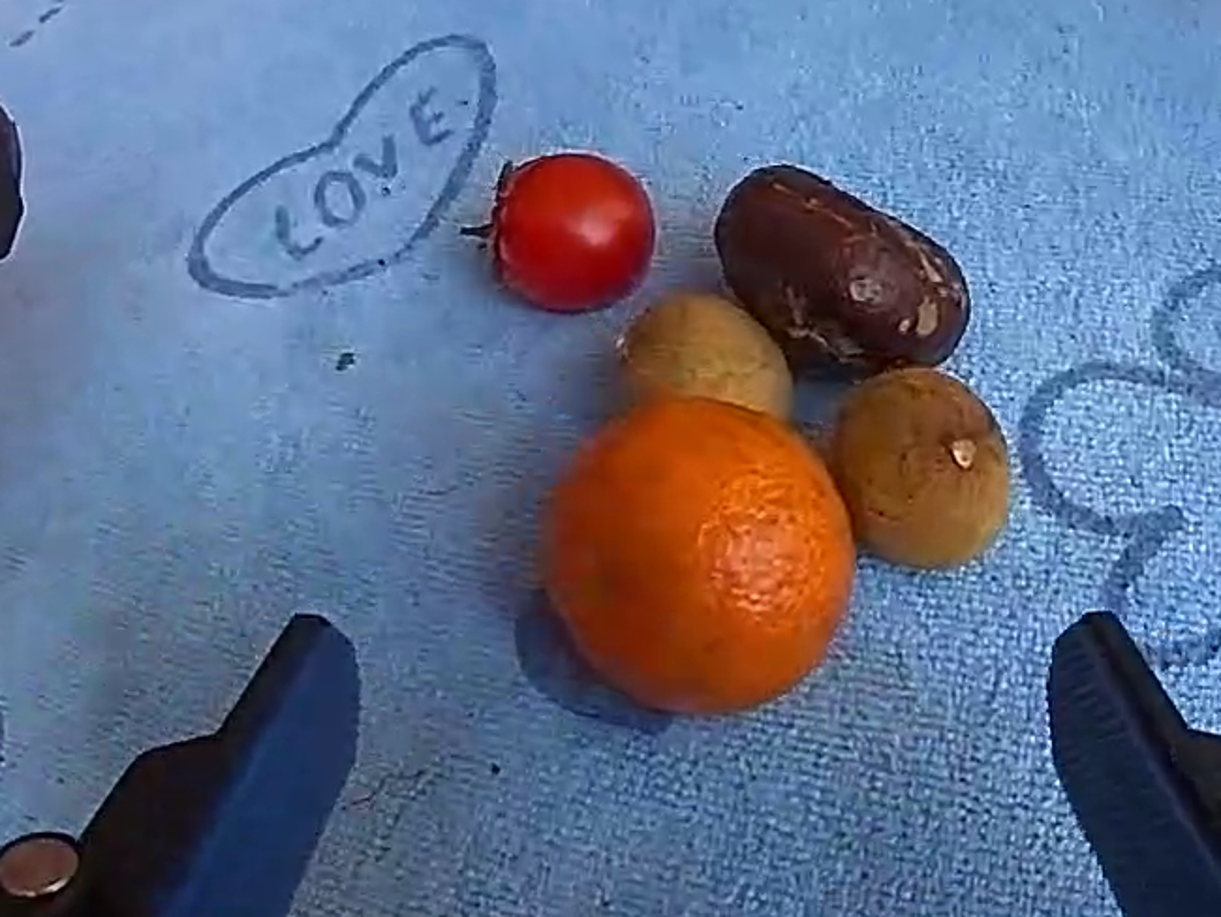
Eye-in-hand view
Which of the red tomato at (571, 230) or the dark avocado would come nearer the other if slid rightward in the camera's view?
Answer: The red tomato.
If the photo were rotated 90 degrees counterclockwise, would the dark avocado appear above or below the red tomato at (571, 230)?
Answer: Above.
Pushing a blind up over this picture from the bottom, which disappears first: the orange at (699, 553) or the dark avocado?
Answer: The orange.
